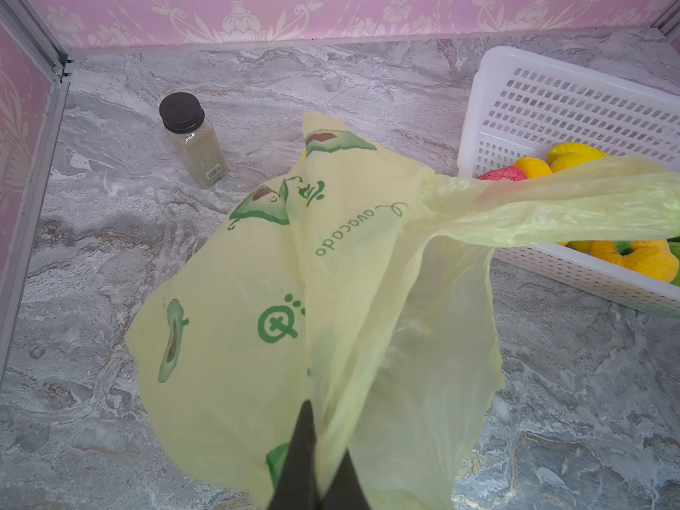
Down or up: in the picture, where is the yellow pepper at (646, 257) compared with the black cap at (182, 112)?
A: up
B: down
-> B
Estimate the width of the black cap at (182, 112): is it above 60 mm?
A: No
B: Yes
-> A
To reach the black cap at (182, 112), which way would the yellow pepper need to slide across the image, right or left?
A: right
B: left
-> B
